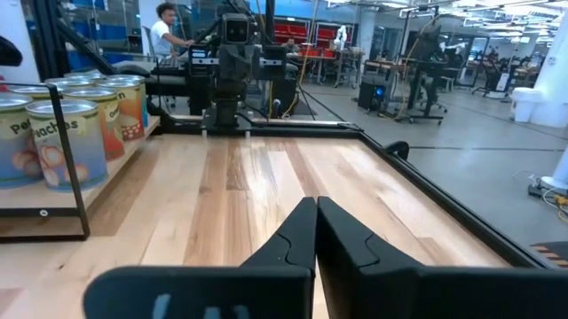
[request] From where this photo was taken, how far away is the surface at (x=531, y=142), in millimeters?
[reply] 4034
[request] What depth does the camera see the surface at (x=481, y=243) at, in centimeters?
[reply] 38.5
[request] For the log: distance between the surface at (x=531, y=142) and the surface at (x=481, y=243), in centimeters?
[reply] 487.2
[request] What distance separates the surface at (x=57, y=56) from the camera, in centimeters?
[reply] 59.5
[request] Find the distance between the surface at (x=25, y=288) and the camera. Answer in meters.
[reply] 0.263
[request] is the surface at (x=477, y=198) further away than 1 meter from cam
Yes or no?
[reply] yes
